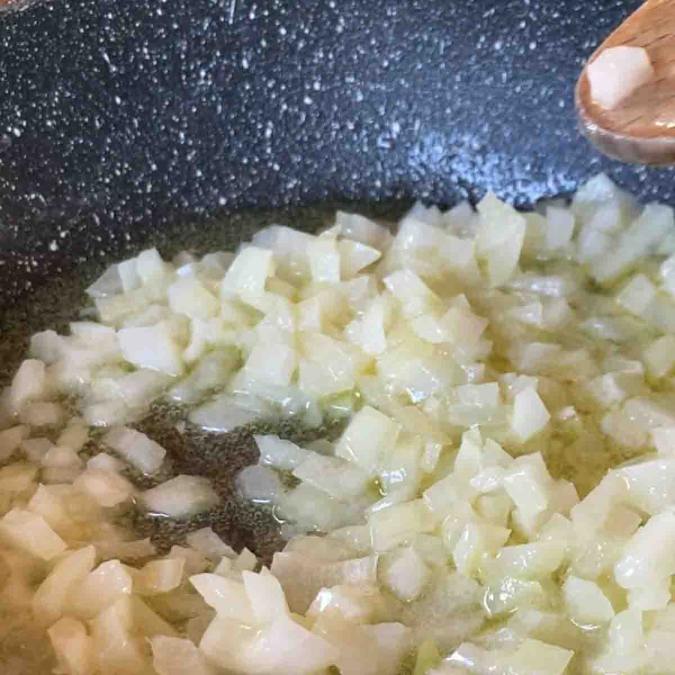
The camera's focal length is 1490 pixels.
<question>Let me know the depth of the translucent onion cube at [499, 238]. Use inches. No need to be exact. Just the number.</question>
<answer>9</answer>
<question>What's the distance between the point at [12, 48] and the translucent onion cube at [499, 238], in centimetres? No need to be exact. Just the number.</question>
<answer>8</answer>
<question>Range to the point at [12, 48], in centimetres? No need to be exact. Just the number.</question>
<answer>22</answer>
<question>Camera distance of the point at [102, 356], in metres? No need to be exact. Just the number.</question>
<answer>0.23</answer>
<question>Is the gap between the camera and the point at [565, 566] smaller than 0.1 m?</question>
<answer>No</answer>
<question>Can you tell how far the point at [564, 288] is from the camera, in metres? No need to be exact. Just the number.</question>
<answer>0.23</answer>
